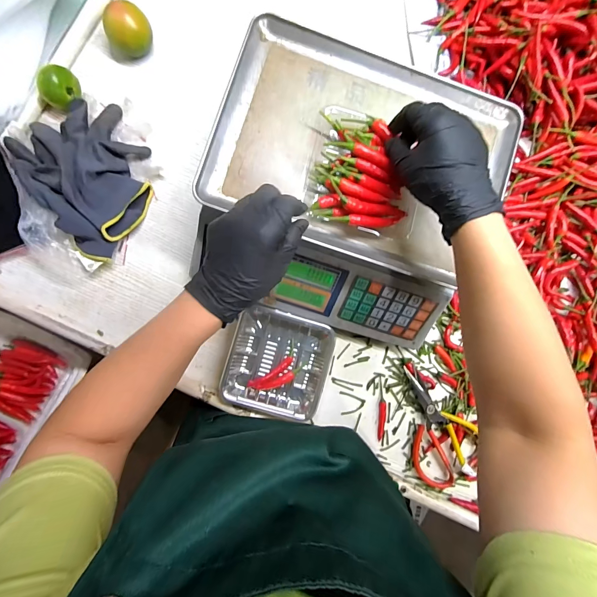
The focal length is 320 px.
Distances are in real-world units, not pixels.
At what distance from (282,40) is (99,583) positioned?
1.622ft

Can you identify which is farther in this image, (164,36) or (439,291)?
(164,36)

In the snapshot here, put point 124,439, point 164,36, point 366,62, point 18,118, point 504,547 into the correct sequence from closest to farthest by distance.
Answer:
point 504,547
point 124,439
point 366,62
point 18,118
point 164,36

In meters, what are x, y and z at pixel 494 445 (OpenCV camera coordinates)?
(0.162, 0.122, 0.266)

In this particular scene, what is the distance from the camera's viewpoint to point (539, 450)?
24.0 centimetres

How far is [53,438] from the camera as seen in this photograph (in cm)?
27.1

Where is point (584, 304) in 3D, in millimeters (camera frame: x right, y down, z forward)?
(441, 9, 494)

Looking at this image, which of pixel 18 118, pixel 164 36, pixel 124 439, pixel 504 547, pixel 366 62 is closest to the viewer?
pixel 504 547

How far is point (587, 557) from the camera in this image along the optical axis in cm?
19.2

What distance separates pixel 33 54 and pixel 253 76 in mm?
351

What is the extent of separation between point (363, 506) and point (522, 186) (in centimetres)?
52.0

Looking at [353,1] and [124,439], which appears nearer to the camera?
[124,439]

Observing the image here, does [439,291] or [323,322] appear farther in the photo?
[323,322]

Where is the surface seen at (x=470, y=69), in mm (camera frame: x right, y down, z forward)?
(268, -359, 501)

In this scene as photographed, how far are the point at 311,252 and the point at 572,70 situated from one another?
1.519ft

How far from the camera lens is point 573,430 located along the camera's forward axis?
0.236 metres

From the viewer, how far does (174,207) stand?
1.525ft

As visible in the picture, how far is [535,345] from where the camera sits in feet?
0.837

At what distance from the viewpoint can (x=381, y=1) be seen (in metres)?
0.518

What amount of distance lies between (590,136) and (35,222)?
0.791 meters

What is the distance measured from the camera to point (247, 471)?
24.6 cm

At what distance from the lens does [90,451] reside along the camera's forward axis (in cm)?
28.2

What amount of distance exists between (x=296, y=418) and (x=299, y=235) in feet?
0.821
